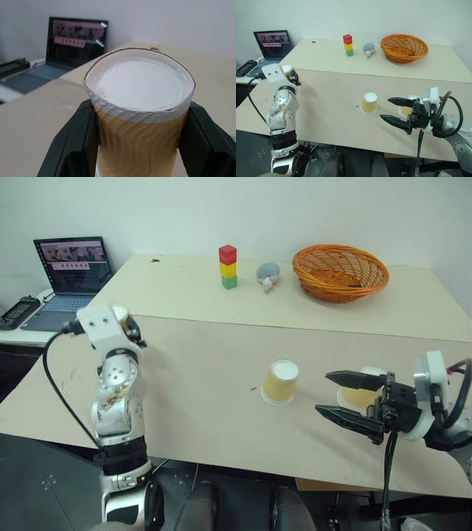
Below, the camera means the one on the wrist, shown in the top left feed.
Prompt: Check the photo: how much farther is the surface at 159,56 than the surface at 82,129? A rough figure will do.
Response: 29 millimeters

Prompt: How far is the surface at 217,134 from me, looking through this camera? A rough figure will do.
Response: 64 millimeters

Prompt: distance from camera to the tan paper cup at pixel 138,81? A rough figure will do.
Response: 81 millimeters

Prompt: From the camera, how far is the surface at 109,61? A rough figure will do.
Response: 96 millimeters

